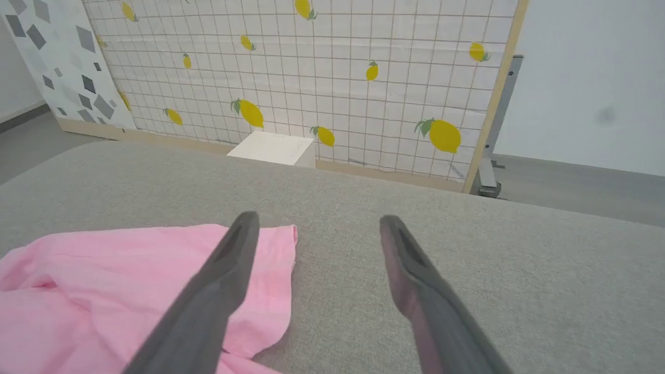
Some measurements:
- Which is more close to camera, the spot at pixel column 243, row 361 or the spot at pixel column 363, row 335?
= spot at pixel column 243, row 361
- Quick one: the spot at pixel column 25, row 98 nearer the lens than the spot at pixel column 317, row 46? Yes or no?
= No.
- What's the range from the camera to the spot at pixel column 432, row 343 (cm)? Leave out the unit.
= 6.9
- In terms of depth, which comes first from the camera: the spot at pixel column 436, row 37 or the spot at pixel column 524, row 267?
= spot at pixel column 524, row 267
